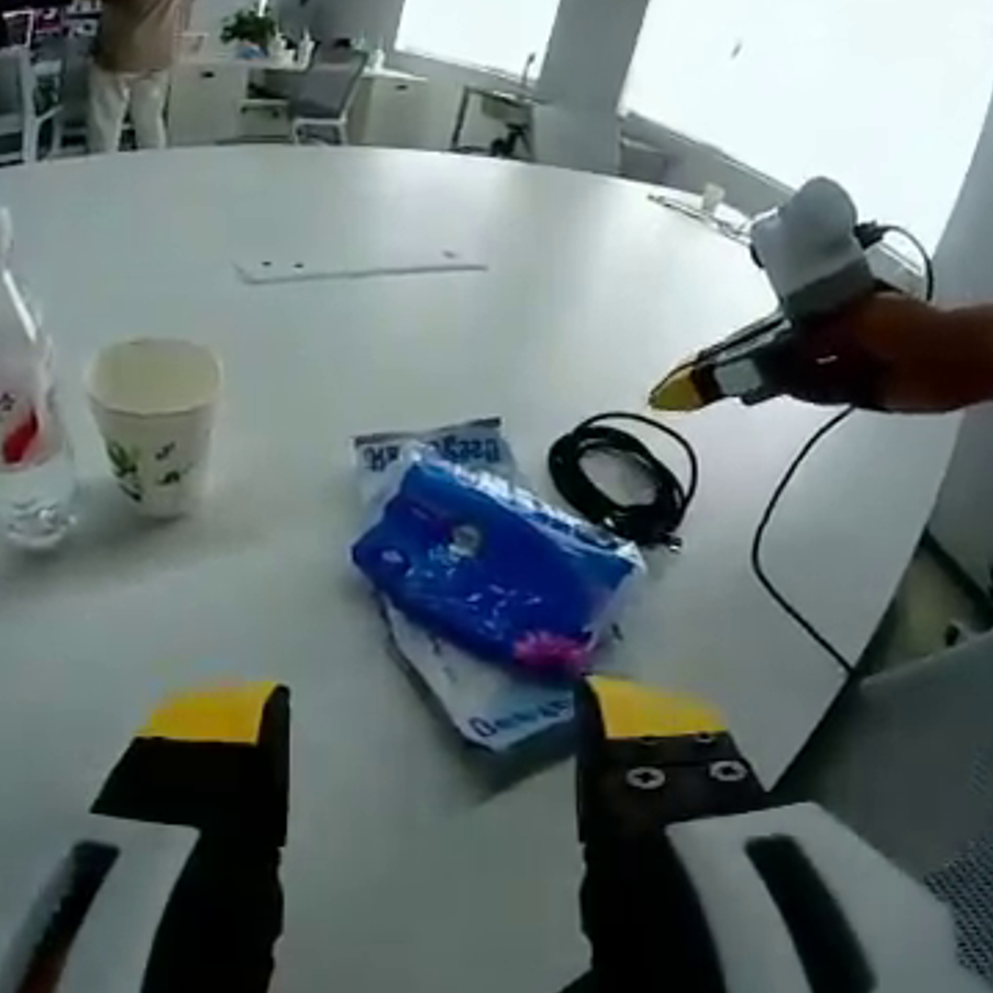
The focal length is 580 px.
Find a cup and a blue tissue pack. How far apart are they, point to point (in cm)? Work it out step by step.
Cup: pixel (150, 384), depth ~ 29.3 cm
Blue tissue pack: pixel (511, 577), depth ~ 28.8 cm
Difference across the image ~ 22.0 cm
Depth difference = 29.3 - 28.8 = 0.5 cm
Straight-line distance = sqrt(difference across the image**2 + depth difference**2) = sqrt(22.0**2 + 0.5**2) = 22.0 cm
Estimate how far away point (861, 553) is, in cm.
40.6
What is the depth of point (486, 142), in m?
3.16
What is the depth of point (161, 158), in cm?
84.9
